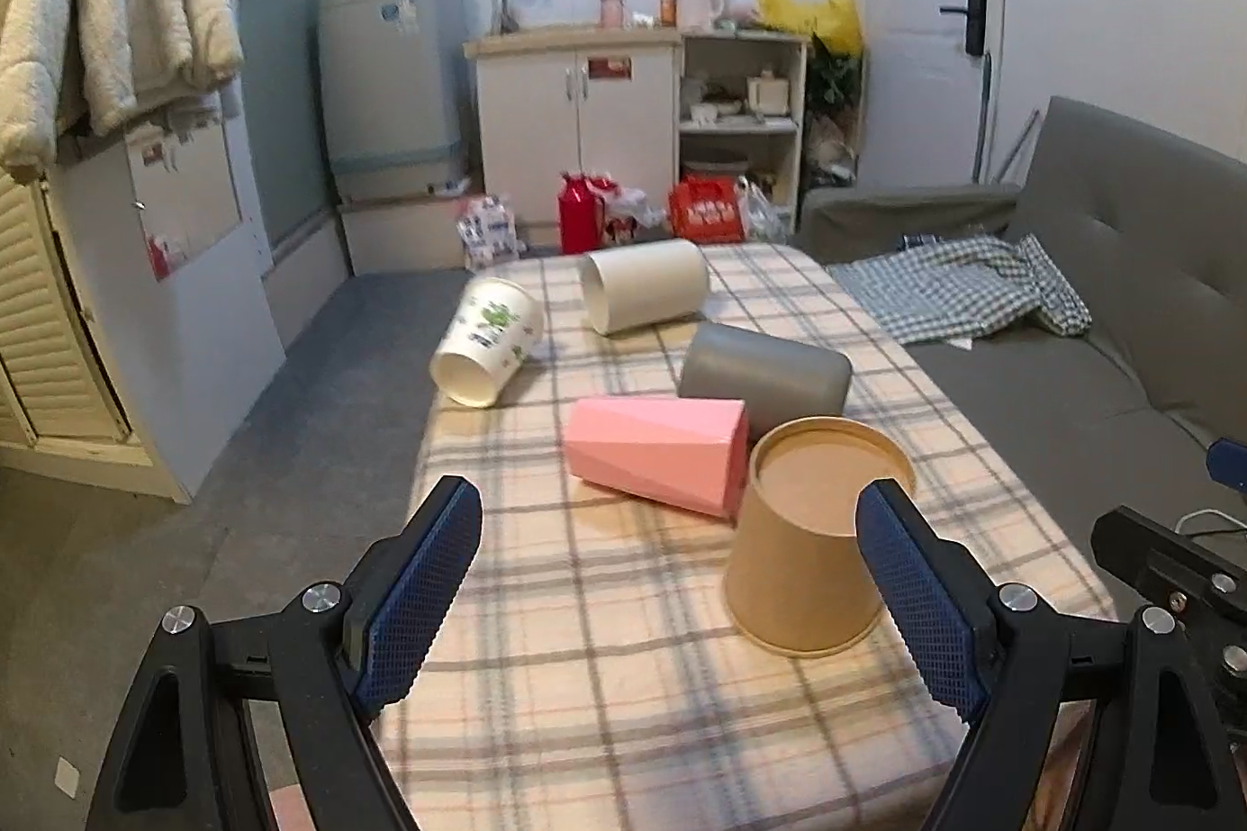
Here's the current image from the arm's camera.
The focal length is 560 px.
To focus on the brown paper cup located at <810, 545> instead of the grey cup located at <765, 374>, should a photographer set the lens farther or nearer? Nearer
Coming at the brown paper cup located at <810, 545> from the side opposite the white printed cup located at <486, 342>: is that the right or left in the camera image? Right
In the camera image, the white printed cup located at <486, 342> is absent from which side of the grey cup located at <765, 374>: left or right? Right
